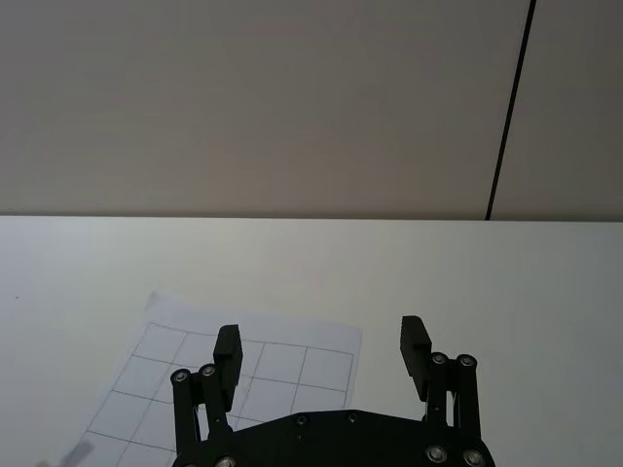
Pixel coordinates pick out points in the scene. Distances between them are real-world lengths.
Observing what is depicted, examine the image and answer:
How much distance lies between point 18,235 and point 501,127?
0.610 metres

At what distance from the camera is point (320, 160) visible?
40.9cm

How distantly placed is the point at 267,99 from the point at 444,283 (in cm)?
24.6

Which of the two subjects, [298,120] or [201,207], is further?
[201,207]

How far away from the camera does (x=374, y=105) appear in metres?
0.355

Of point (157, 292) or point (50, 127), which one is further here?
point (50, 127)

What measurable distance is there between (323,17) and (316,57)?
33mm

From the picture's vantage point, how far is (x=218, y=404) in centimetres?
13.8

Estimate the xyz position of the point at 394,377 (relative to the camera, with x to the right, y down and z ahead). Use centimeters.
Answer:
(7.0, 11.6, 30.9)

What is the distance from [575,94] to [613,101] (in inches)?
1.20

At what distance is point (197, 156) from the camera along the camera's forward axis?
43.6 centimetres

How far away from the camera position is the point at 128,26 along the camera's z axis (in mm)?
348

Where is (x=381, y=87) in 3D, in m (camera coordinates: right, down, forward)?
(0.065, -0.132, 0.343)

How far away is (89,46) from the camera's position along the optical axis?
1.209 ft

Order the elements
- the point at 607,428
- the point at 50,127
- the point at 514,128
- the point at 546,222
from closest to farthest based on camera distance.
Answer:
the point at 607,428
the point at 514,128
the point at 546,222
the point at 50,127

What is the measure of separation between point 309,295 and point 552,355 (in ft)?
0.692

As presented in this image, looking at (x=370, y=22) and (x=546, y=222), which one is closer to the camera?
(x=370, y=22)

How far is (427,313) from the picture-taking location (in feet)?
1.130

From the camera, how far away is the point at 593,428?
26.6cm

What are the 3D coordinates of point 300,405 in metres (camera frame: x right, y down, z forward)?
(-0.007, 0.136, 0.302)

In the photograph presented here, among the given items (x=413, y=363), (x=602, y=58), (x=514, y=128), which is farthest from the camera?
(x=514, y=128)

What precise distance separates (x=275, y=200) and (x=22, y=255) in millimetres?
335

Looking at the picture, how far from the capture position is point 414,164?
391 mm
